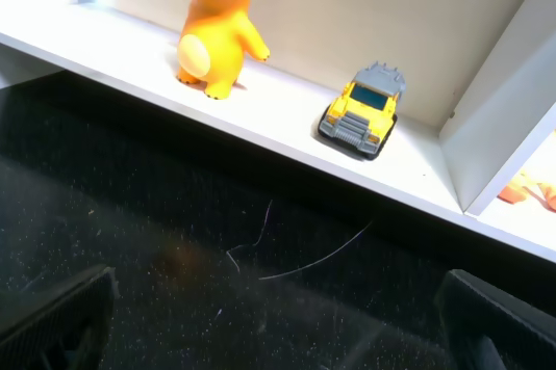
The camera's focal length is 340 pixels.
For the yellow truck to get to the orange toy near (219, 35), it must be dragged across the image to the left.
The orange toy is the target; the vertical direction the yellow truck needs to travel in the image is up.
